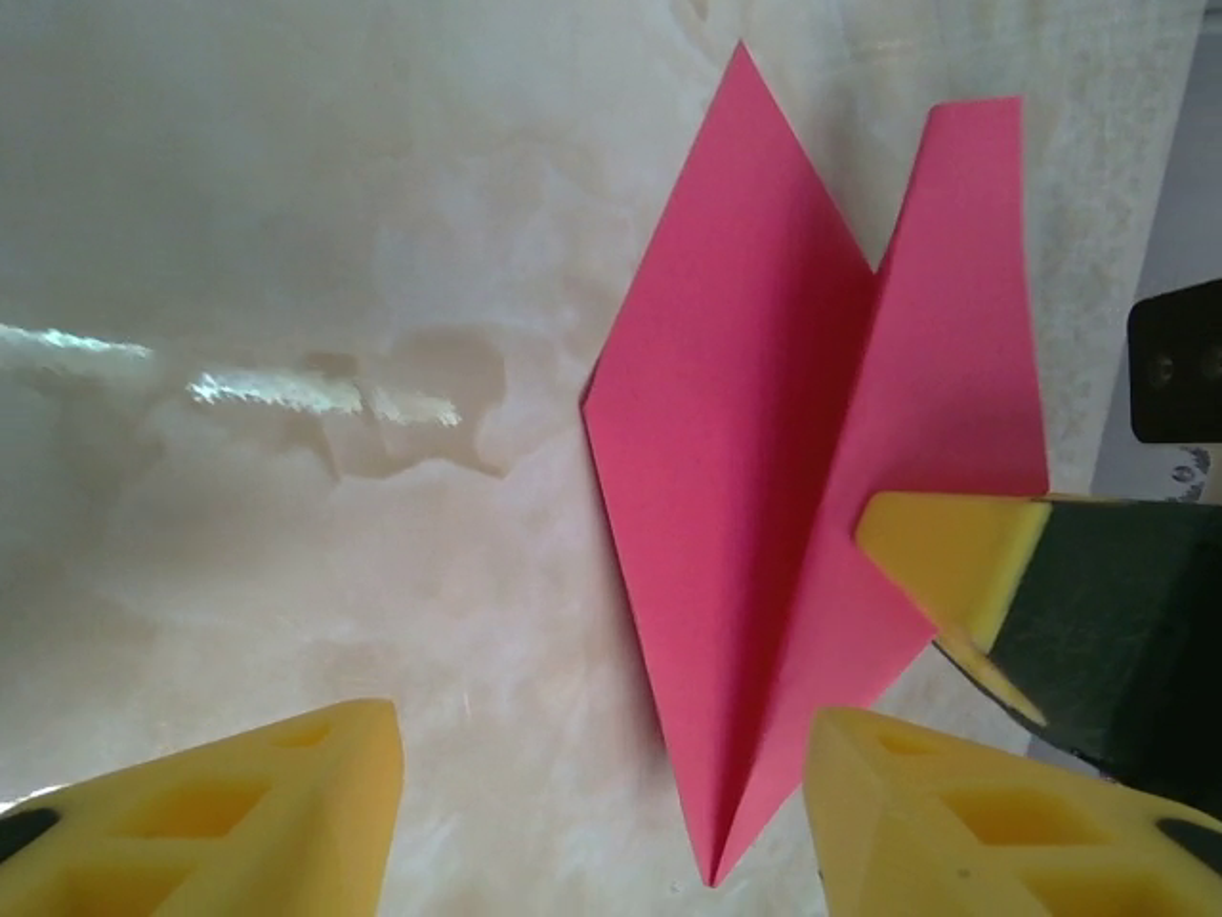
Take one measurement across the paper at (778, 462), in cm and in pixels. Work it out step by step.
True span ≈ 10.5 cm
Endpoints: (599, 475), (1042, 443)
Apparent span = √((1042 - 599)² + (475 - 443)²) = 444 px
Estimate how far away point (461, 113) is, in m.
0.13
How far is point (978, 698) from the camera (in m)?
0.45
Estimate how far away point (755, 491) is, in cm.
19.8
